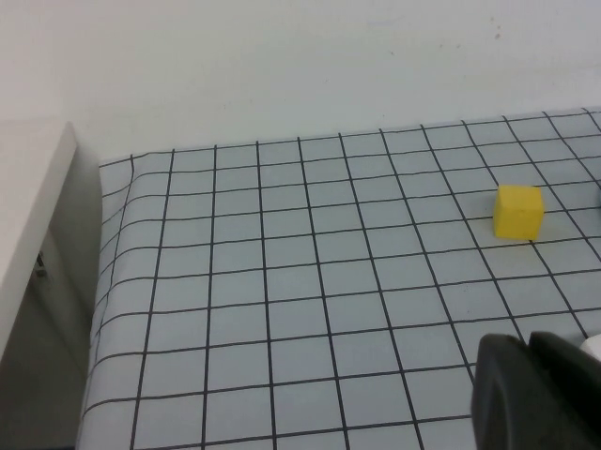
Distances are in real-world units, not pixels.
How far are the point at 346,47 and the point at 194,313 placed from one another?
14.05 inches

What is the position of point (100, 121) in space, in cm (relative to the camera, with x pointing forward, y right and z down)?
(70.3, -24.8, -13.4)

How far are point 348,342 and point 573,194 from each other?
0.325 m

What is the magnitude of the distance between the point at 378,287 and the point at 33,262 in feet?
1.084

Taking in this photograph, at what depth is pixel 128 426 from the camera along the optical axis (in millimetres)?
437

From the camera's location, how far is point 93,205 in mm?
784

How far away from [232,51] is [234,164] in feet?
0.442

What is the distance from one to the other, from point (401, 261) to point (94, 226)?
46.2cm

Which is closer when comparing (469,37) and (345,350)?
(345,350)

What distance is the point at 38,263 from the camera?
29.29 inches

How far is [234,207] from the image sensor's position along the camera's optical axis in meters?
0.642

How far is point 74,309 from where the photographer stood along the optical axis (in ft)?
2.716

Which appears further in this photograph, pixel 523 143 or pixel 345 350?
pixel 523 143

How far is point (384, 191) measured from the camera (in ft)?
2.143

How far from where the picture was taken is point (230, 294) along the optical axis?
53.8 cm

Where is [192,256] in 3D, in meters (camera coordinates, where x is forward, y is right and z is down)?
(0.582, -0.113, 0.026)

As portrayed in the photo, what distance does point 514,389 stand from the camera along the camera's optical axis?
91 millimetres

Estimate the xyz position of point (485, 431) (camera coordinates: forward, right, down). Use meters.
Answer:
(0.108, 0.034, 0.038)

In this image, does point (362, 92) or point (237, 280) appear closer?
point (237, 280)

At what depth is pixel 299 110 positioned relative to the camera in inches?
28.23

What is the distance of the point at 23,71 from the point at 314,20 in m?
0.334
